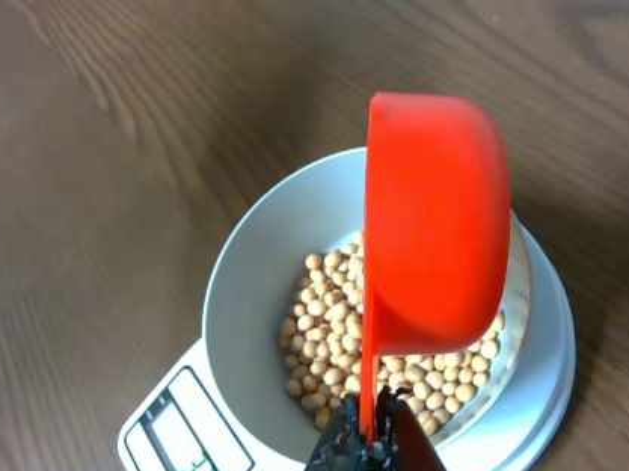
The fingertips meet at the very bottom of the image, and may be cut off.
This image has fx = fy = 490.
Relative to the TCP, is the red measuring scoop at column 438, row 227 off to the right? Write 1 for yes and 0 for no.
1
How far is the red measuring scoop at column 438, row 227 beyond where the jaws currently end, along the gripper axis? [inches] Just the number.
0.7
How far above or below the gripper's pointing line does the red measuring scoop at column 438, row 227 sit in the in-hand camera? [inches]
up by 1.5
